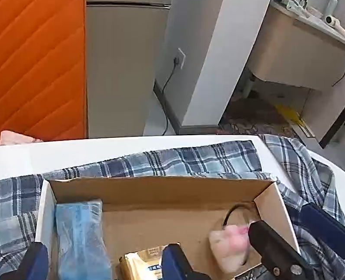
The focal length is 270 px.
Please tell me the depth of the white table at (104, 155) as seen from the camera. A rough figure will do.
30 cm

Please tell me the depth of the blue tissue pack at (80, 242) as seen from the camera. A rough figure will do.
18 cm

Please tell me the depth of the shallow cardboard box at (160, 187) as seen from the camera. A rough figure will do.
25 cm

